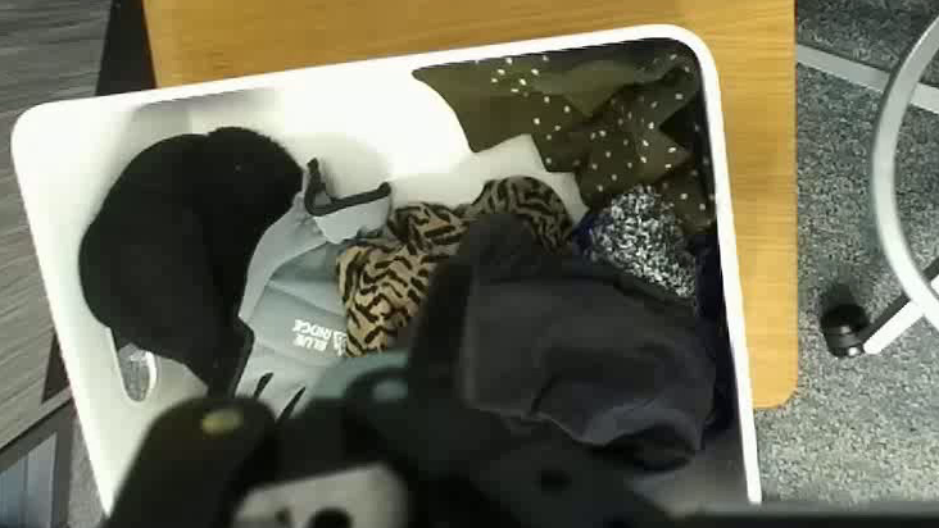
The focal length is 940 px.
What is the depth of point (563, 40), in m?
0.453
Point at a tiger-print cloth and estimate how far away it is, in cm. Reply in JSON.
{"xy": [389, 263], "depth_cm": 60.6}
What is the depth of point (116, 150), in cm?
58.4
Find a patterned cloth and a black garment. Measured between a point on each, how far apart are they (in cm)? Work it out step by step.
Patterned cloth: pixel (599, 100), depth ≈ 55.7 cm
Black garment: pixel (207, 186), depth ≈ 59.8 cm
Difference across the image ≈ 25.3 cm
Depth difference = 59.8 − 55.7 = 4.1 cm
Distance = √(difference across the image² + depth difference²) = √(25.3² + 4.1²) = 25.6 cm
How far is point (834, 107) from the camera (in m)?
1.286
